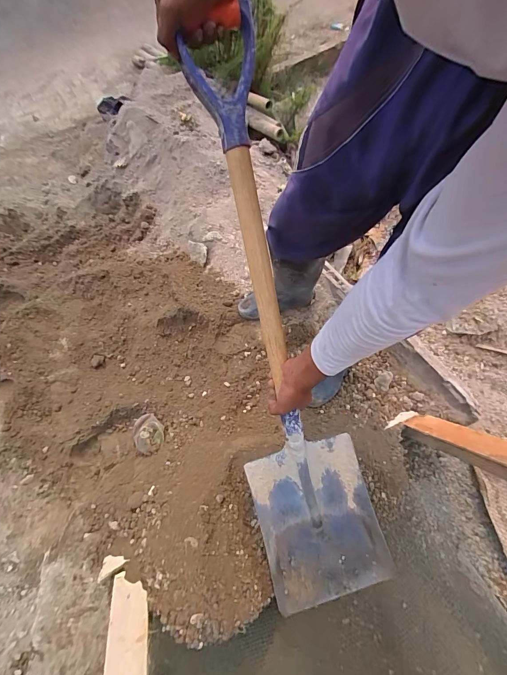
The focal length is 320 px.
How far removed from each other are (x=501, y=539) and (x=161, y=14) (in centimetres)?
132.0

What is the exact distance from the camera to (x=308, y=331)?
3.653ft

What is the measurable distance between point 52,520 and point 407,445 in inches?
42.66

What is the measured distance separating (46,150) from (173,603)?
2.748 metres

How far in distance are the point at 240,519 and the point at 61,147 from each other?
2.623 metres

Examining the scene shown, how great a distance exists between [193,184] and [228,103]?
115.5 centimetres

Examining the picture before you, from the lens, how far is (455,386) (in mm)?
910

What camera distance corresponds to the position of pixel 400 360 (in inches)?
40.01

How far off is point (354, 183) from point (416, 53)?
17.4 cm

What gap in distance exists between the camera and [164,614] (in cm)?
58.8

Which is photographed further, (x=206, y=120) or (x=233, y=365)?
(x=206, y=120)

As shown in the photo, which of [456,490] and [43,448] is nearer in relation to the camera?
[456,490]

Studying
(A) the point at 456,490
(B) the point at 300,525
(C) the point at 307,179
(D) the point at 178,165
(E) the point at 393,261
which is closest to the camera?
(E) the point at 393,261

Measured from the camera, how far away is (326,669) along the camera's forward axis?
0.669m

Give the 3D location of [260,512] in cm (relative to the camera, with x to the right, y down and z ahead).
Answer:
(1.5, 36.4, 64.0)

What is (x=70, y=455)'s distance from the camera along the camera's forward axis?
100.3cm

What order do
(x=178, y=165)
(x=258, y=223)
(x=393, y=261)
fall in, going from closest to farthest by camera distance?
(x=393, y=261) → (x=258, y=223) → (x=178, y=165)

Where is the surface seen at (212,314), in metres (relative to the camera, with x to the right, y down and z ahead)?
(-0.143, -0.078, 1.134)

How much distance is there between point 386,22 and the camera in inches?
15.43

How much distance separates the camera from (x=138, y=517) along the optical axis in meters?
0.789

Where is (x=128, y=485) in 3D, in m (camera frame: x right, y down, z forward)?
(-0.348, 0.416, 0.874)

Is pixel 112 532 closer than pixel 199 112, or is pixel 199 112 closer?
pixel 112 532

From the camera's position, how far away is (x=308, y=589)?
61.6cm
